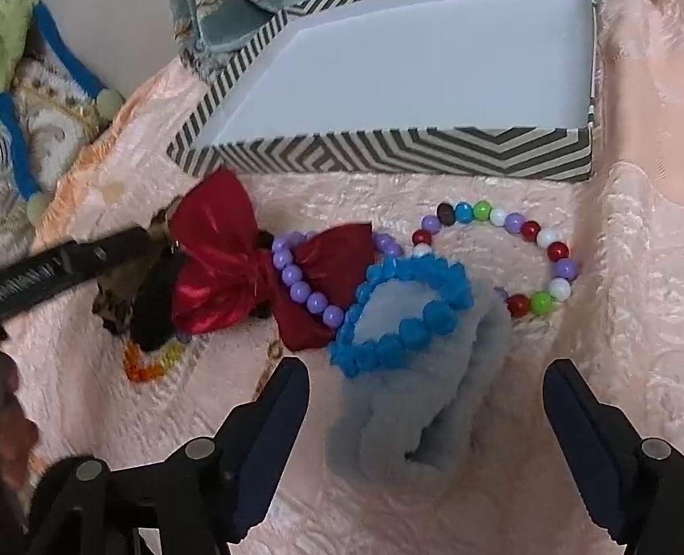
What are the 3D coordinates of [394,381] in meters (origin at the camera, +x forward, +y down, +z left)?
(0.124, 0.032, -0.016)

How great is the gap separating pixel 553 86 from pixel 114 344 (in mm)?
351

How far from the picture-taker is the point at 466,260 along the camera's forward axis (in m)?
0.181

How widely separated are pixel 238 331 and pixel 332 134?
12.0cm

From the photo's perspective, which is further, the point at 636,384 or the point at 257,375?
the point at 257,375

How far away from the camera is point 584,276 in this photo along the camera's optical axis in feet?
0.459

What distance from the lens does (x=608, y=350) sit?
0.115 m

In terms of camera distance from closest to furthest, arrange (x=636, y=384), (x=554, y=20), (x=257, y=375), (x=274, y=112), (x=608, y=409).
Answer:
(x=608, y=409)
(x=636, y=384)
(x=257, y=375)
(x=554, y=20)
(x=274, y=112)

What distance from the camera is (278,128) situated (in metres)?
0.319

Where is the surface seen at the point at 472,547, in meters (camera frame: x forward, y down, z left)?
(0.115, 0.094, -0.040)

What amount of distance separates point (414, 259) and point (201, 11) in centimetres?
48.9

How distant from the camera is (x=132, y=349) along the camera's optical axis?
25.6 cm

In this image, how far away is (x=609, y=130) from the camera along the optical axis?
6.22 inches

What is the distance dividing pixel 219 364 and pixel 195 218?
7.9 cm

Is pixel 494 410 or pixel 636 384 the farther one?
pixel 494 410

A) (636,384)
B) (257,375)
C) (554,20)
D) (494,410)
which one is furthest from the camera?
(554,20)

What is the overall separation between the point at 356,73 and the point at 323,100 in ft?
0.119

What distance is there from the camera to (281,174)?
0.282 m

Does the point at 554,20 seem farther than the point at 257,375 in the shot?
Yes

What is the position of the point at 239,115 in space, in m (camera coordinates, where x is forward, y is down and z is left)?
(0.369, -0.153, 0.103)

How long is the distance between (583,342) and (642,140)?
0.356 ft

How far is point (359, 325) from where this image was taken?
15.6 centimetres

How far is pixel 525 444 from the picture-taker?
0.412ft
